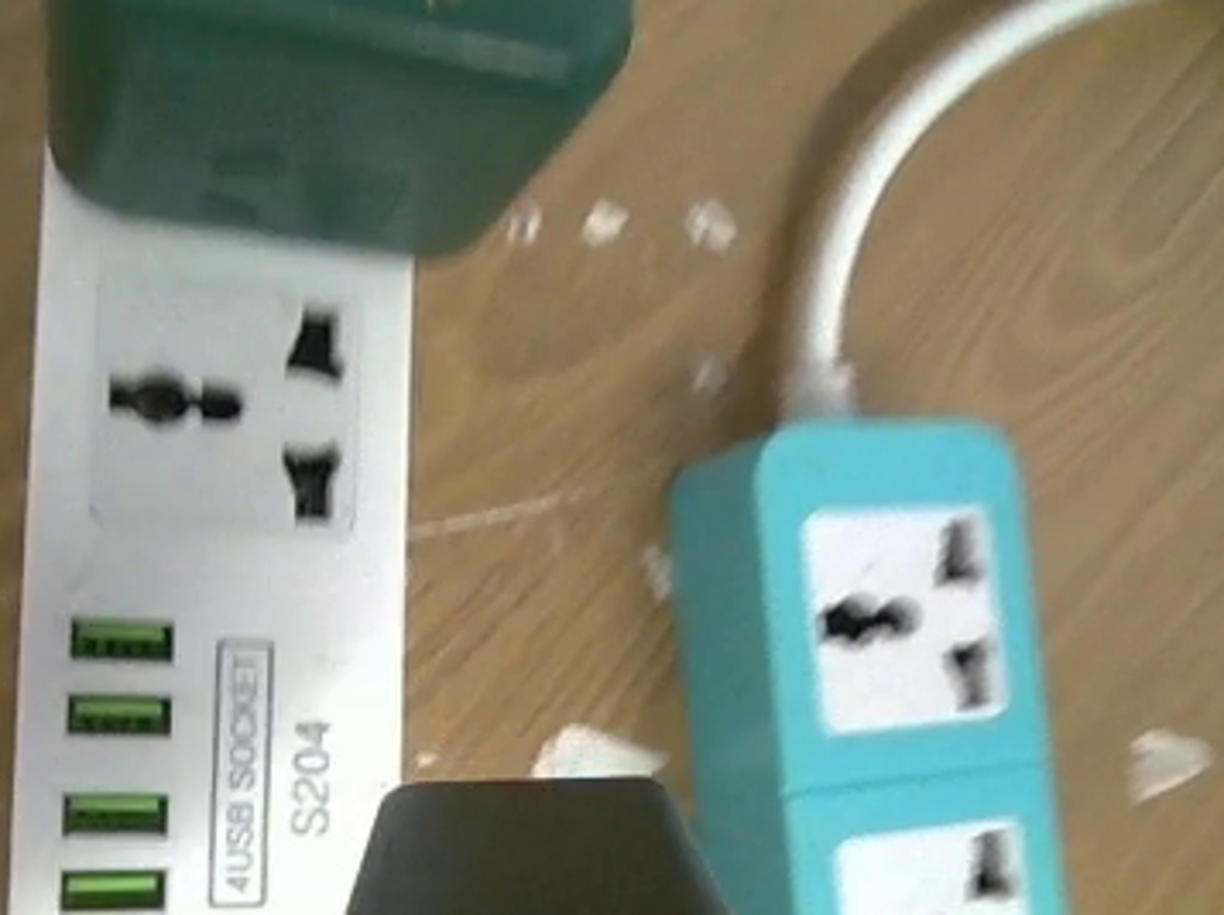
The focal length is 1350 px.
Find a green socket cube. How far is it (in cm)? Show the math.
Pixel: (337, 18)
Endpoints: (49, 30), (629, 30)
Size in pixels = 629 - 49 = 580 px
Real size: about 5.6 cm
Distance from the camera = focal length * real size / size in pixels = 1350 * 5.6 / 580 = 13.0 cm
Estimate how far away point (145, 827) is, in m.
0.169
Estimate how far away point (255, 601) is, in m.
0.175
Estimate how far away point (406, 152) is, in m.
0.147
